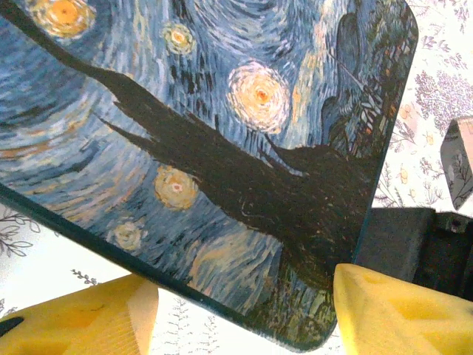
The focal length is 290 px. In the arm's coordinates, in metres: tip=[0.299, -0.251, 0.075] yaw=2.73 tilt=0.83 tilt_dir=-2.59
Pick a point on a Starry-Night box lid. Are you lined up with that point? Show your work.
Starry-Night box lid: pixel (222, 133)
Where the gripper would land if it went straight down: (244, 283)
Error right in the image ≈ -0.015 m
Error up in the image ≈ 0.045 m
Image right, in the arm's axes = (cos(yaw), sin(yaw)) = (cos(2.73), sin(2.73)) = (-0.916, 0.400)
Image up, in the arm's axes = (-sin(yaw), cos(yaw)) = (-0.400, -0.916)
Move = error right × image right + error up × image up = -0.015 × (-0.916, 0.400) + 0.045 × (-0.400, -0.916) = (-0.004, -0.047) m
New position = tip + move = (0.299, -0.251) + (-0.004, -0.047) = (0.295, -0.298) m
Distance to move = √((-0.004)² + (-0.047)²) = 0.047 m
Lined up (within 0.02 m)? 0.047 ≥ 0.02, so no
